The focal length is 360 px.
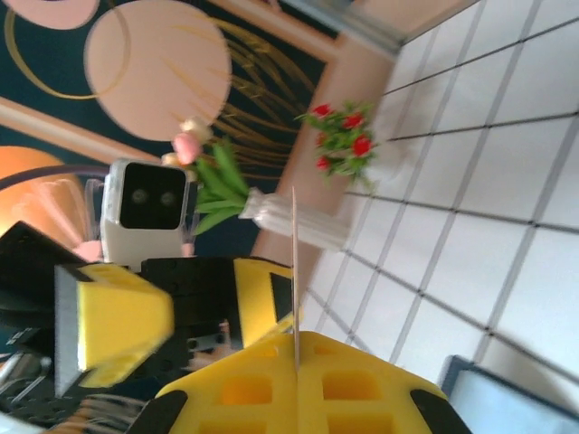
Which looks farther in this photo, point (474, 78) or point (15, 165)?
point (15, 165)

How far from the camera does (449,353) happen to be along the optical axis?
33.8 cm

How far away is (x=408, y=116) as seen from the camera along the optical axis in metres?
0.566

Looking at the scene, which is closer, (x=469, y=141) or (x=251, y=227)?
(x=469, y=141)

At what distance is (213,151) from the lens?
1.854 ft

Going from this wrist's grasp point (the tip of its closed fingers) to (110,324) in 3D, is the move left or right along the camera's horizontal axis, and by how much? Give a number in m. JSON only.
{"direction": "left", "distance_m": 0.069}

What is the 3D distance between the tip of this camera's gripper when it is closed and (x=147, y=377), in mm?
143

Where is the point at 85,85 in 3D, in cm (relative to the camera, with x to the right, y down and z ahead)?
(-36.0, -24.0, 62.6)

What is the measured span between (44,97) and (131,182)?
553 millimetres

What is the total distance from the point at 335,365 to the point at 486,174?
0.367 metres

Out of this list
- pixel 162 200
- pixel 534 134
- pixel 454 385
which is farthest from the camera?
pixel 534 134

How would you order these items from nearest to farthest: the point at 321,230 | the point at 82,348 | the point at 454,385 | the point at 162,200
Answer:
the point at 82,348 → the point at 162,200 → the point at 454,385 → the point at 321,230

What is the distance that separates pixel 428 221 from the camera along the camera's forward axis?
43.3 centimetres

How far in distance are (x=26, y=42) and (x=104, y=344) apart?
0.691 meters

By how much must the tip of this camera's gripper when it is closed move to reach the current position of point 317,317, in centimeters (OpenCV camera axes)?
(4.8, 13.4, 52.6)

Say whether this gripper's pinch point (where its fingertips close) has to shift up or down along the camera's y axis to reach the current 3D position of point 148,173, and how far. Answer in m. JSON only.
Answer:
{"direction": "up", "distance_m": 0.064}

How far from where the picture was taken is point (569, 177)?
0.287 meters

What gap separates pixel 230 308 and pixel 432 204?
30.5cm

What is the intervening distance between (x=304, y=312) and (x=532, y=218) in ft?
1.467

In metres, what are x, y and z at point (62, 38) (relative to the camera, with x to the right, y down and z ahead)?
(-0.389, -0.314, 0.608)

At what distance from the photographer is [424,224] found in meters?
0.437

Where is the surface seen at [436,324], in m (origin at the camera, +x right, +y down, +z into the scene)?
(0.152, 0.106, 0.366)

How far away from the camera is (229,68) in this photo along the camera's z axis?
26.82 inches

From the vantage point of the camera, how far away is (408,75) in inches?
24.24

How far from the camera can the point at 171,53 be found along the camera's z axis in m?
0.653

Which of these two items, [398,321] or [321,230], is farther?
[321,230]

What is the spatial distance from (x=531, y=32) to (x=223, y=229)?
22.12 inches
